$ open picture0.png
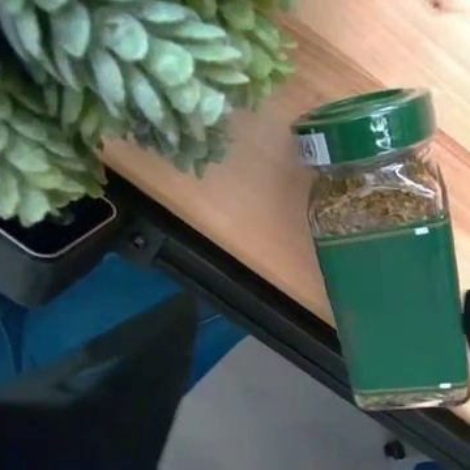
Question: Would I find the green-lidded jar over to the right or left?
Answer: right

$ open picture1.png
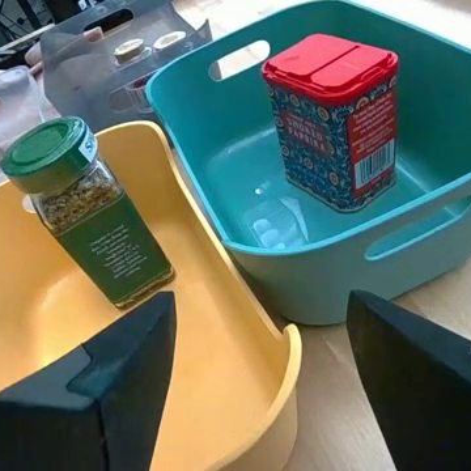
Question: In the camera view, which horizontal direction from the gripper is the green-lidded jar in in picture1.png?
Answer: left

